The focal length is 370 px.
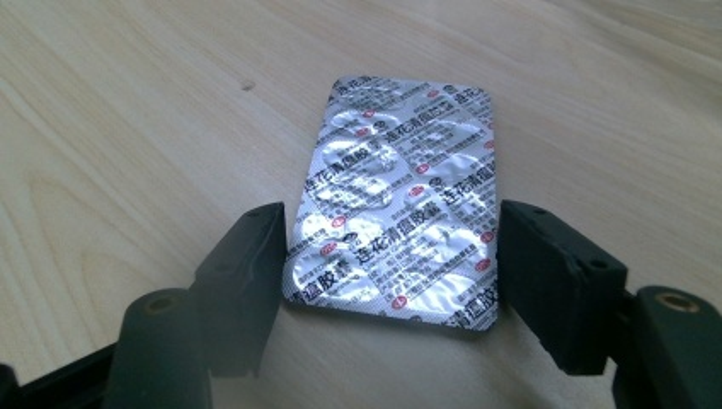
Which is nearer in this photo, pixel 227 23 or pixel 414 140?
pixel 414 140

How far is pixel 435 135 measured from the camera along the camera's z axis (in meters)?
0.125

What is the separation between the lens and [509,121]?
13.8 centimetres

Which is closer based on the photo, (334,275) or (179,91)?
(334,275)

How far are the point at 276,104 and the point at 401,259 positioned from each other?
0.290 ft

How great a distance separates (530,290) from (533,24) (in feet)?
0.446

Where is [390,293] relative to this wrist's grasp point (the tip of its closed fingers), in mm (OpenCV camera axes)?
(0, 18, -10)

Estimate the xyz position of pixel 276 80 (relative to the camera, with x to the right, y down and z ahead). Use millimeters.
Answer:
(-35, -51, 153)

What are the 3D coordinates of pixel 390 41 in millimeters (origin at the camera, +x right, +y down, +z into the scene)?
(13, -71, 162)

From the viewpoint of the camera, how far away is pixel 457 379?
0.319 ft

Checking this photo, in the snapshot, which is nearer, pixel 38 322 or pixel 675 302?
pixel 675 302

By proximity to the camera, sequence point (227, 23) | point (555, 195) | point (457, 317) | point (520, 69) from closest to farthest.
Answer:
point (457, 317) → point (555, 195) → point (520, 69) → point (227, 23)

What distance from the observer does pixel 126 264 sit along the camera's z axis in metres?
0.116

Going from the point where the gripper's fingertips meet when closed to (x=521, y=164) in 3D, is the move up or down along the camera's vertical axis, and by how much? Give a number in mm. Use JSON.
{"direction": "up", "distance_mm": 20}

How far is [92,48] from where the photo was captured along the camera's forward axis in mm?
168

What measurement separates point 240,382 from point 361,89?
4.07 inches

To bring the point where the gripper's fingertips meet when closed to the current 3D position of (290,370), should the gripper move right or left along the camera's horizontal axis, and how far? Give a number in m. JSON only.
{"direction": "left", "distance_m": 0.028}

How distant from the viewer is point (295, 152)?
13.5 centimetres

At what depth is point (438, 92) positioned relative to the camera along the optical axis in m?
0.135

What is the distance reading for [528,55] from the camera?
154 mm

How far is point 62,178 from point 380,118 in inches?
4.62

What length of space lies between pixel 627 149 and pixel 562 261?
0.289 feet

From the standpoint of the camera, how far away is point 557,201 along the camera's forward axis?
0.397ft

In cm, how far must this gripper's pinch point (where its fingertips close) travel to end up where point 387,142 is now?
3.0

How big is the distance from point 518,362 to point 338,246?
5.7 cm

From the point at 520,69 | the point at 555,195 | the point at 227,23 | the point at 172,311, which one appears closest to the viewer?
the point at 172,311

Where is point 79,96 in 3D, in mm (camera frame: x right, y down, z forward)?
(-117, -45, 153)
